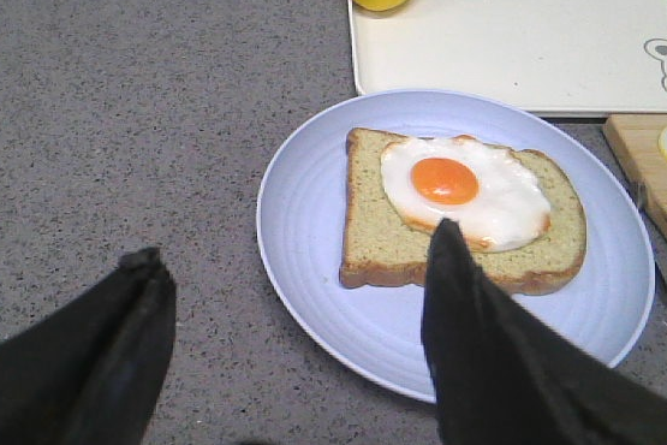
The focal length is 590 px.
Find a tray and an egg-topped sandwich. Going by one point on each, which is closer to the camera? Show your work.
Tray: at (572, 30), depth ≈ 52.7 cm
Egg-topped sandwich: at (514, 205), depth ≈ 34.6 cm
Depths: 34.6 < 52.7
Closer: egg-topped sandwich
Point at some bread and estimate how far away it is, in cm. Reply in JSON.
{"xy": [383, 253], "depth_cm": 33.4}
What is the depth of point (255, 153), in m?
0.42
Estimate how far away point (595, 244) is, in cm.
35.6
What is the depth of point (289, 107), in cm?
45.5
